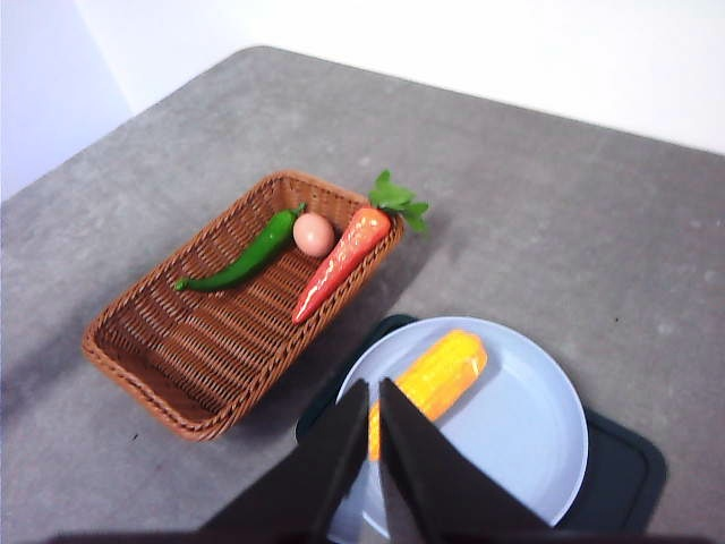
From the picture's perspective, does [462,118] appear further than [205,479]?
Yes

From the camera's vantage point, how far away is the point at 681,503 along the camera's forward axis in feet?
1.237

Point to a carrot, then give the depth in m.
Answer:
[343, 258], 0.501 m

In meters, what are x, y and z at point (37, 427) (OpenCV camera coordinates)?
(-0.322, 0.152, 0.494)

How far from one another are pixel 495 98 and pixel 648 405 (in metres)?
0.497

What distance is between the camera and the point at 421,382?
1.345 ft

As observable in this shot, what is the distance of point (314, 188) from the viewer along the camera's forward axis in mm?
583

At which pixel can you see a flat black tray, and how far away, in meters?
(623,465), 0.398 meters

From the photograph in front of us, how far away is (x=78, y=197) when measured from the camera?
73.7cm

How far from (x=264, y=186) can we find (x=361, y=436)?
530mm

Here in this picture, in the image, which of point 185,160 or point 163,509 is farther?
point 185,160

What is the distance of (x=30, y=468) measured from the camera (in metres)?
0.466

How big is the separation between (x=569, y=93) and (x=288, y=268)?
17.41 inches

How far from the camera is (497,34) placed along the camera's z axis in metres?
0.690

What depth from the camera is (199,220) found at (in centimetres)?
66.7

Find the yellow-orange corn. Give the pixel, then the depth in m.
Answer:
[436, 377], 0.411 m

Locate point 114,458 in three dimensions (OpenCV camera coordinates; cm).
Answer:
(-23.1, 16.9, 46.2)

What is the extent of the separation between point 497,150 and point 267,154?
326 millimetres

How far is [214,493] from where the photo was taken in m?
0.428

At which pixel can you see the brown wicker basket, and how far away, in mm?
(170, 351), 516 mm

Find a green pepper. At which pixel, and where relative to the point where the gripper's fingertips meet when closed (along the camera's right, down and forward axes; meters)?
(244, 263), offset (-0.139, -0.037, 0.430)

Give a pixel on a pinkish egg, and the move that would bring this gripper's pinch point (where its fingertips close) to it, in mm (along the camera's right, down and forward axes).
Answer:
(314, 234), offset (-62, -69, 425)

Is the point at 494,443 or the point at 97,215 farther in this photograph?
the point at 97,215
